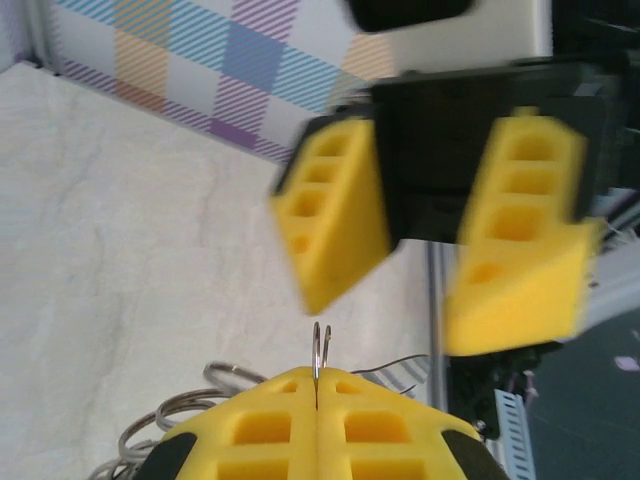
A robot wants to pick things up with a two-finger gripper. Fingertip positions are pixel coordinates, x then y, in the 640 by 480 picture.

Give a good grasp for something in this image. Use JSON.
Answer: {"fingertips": [[241, 353], [249, 395]]}

